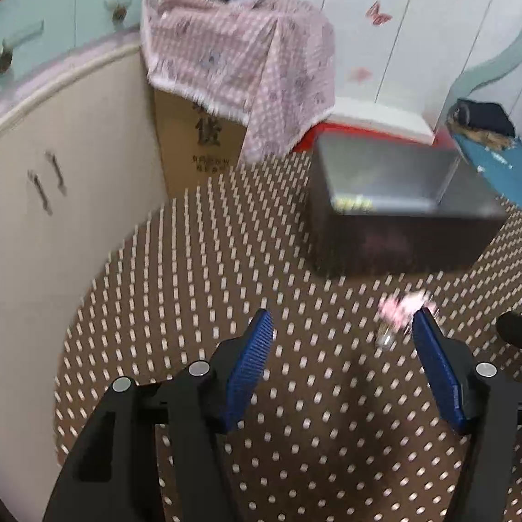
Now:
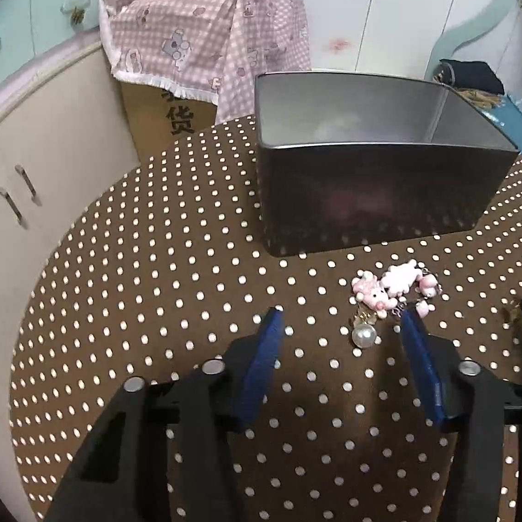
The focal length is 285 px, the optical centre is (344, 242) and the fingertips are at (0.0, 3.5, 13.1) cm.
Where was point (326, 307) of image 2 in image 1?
[357, 322]
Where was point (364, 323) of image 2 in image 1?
[384, 335]
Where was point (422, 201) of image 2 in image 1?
[432, 247]
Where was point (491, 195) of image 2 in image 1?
[488, 242]
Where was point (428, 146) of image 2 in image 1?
[440, 216]
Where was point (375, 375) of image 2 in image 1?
[388, 380]
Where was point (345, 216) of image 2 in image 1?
[376, 253]
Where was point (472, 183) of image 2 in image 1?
[470, 237]
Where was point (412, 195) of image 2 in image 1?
[425, 242]
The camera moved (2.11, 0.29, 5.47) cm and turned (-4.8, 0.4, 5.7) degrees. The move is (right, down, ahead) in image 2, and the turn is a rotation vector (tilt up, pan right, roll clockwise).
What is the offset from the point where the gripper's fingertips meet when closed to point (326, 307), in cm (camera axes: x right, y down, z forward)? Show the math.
Match in image 1: (357, 322)
Lens distortion: small
With the camera's turn undone = (357, 322) rotated by (4.8, -0.4, -5.7) degrees = (361, 295)
Shift in x = 361 - 326 = 35 px
Pixels from centre = 361 - 344 = 17 px
Depth = (focal length * move right - pixels from centre * move ahead) / shift = (285 * 2.11 - 17 * 5.47) / 35 = (601.35 - 92.99) / 35 = 508.36 / 35 = 14.5 cm
Right of the camera = (x - centre x) * depth / focal length = (326 - 344) * 14.5 / 285 = -0.9 cm
Down from the camera = (y - centre y) * depth / focal length = (307 - 242) * 14.5 / 285 = 3.3 cm
From the fingertips = (right, down, depth) - fingertips = (-0.9, 3.3, 14.5) - (0.0, 3.5, 13.1) = (-0.9, -0.2, 1.4) cm
Between the fingers? maybe
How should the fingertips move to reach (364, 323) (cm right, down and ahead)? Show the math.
Match in image 1: (384, 335)
Lens distortion: too large to triangulate
Depth by eye: about 12.6 cm
Right of the camera = (x - centre x) * depth / focal length = (364 - 344) * 12.6 / 285 = 0.9 cm
Down from the camera = (y - centre y) * depth / focal length = (323 - 242) * 12.6 / 285 = 3.6 cm
From the fingertips = (right, down, depth) - fingertips = (0.9, 3.6, 12.6) - (0.0, 3.5, 13.1) = (0.9, 0.1, -0.5) cm
Between the fingers? yes
